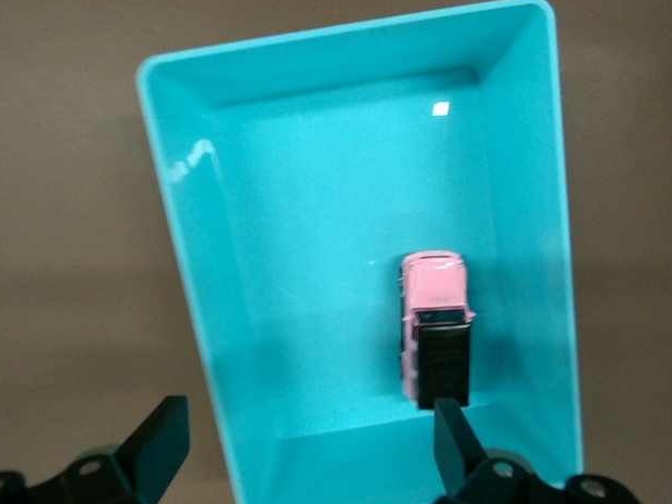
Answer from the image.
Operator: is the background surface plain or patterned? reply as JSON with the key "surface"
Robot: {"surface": "plain"}
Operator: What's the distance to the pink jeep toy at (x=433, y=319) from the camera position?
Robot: 256 millimeters
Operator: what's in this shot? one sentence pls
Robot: A pink and black toy car sits in a turquoise plastic bin on a brown surface, with two black gripper fingers at the bottom of the frame.
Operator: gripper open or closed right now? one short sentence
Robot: The gripper is open.
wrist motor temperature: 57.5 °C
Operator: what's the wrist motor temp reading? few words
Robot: 57.5 °C
